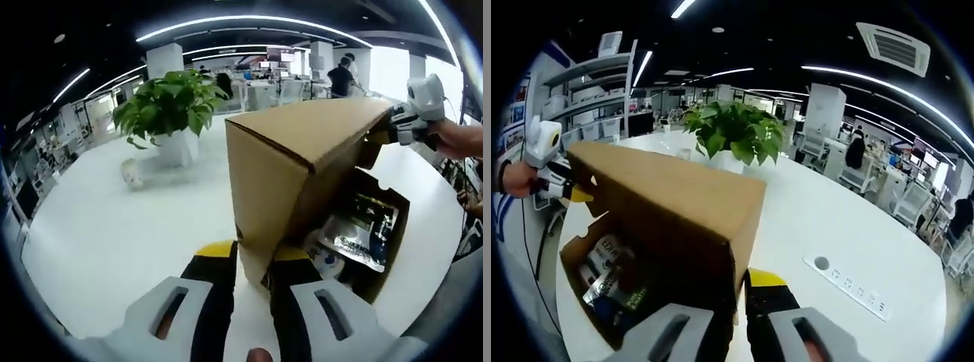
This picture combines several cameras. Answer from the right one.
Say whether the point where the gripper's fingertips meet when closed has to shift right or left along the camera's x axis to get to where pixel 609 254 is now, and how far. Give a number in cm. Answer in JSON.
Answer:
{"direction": "left", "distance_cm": 23.3}

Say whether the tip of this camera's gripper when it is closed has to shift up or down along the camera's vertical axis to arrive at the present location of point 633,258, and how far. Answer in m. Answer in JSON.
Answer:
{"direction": "down", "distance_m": 0.047}

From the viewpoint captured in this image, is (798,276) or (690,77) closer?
(798,276)

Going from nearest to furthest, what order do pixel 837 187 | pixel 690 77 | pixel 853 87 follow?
1. pixel 837 187
2. pixel 853 87
3. pixel 690 77

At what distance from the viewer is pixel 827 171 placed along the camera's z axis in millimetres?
2664

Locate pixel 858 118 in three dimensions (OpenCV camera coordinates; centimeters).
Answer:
(462.3, -298.4, 449.2)

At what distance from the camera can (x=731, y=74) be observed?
4.67 m

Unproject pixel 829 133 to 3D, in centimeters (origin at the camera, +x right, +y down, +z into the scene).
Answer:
(285.9, -195.3, 430.3)

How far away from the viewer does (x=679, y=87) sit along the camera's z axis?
4.96 meters

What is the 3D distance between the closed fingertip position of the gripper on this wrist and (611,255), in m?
0.24

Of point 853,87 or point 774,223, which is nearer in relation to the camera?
point 774,223

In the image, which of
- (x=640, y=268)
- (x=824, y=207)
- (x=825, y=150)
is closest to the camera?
(x=640, y=268)

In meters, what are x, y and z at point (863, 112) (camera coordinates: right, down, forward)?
(4.702, -3.136, 4.154)

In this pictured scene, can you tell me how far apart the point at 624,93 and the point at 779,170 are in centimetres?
203.8

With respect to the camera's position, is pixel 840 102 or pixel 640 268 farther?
pixel 840 102

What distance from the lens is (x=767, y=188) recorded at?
0.60 meters

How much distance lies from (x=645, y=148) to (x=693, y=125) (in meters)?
0.61

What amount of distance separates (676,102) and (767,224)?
647.5 cm

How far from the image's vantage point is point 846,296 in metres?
0.23

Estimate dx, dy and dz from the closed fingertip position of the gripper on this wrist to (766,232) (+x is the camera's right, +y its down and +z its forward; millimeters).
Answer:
(53, 42, 266)

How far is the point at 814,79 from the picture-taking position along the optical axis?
375.5cm

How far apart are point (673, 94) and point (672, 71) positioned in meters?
1.07

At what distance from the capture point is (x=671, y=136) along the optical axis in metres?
1.20

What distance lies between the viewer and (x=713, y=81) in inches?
201.66

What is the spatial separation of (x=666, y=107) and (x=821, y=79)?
563.6cm

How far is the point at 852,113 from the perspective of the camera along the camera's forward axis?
4.52 m

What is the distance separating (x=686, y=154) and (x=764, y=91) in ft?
19.75
